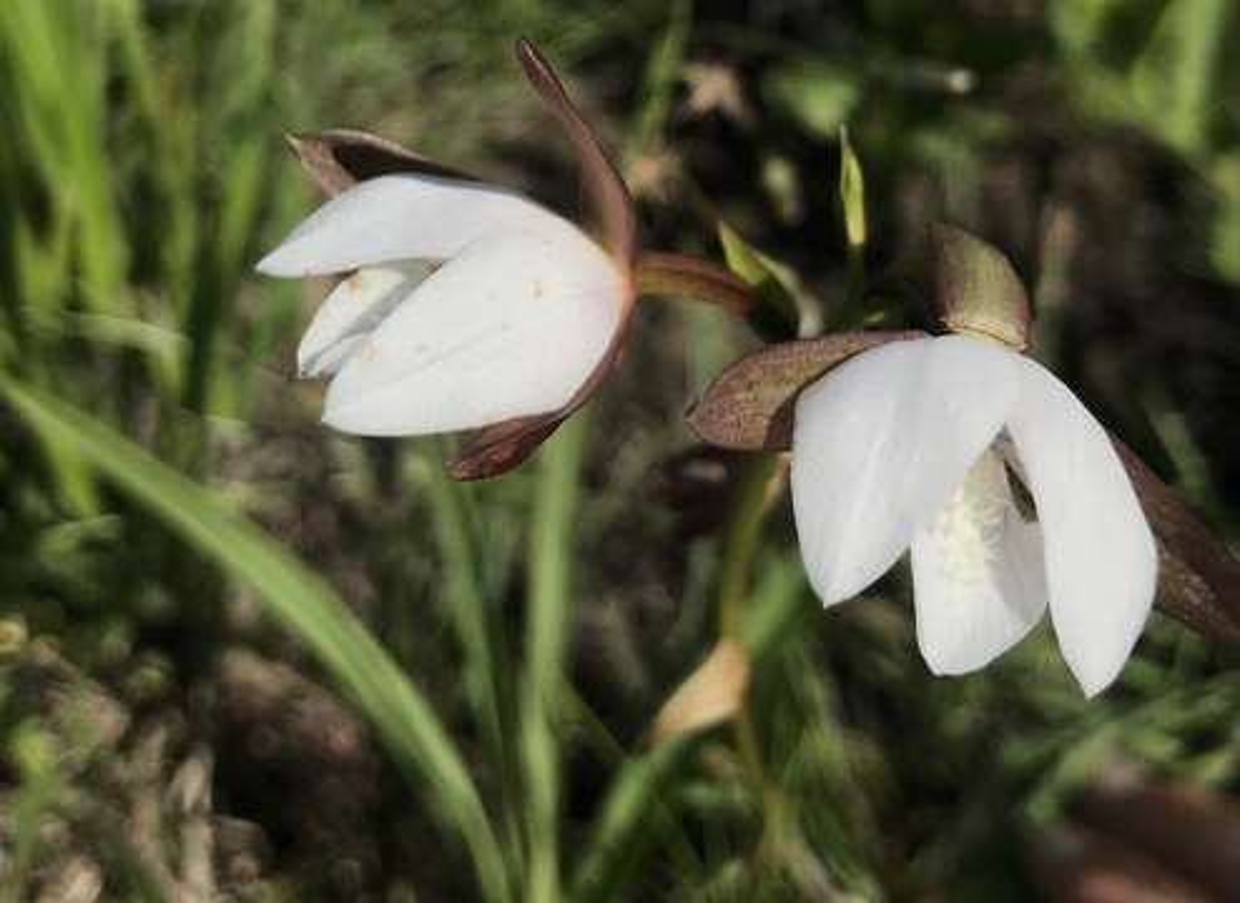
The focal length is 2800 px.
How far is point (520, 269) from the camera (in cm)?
20.7
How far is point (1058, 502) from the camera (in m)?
0.193
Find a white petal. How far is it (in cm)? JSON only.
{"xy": [1085, 528], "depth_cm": 19.4}
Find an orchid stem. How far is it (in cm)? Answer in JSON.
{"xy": [734, 615], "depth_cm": 24.8}
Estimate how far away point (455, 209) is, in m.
0.208
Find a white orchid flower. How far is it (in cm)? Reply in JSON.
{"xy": [470, 292], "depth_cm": 20.3}
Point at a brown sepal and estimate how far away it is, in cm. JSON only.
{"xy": [774, 390], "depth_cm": 20.2}
